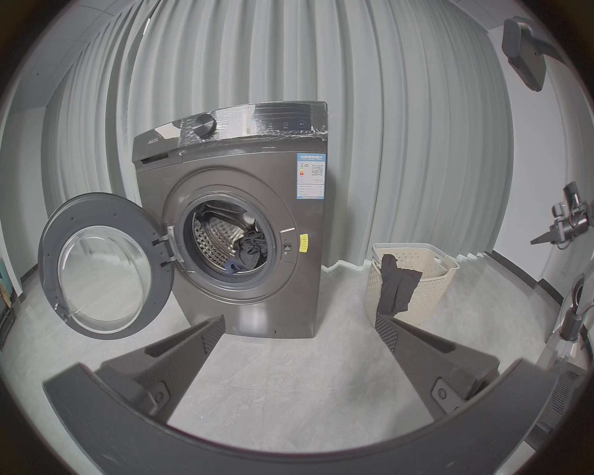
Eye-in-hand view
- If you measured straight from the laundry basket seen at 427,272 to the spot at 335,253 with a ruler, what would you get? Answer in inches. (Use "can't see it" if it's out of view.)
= 23.8
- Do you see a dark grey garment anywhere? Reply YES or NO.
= YES
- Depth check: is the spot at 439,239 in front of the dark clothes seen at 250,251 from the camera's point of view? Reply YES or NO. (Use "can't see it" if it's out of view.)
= NO
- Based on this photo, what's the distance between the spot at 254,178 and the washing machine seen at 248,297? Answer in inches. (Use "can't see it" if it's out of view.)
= 15.6
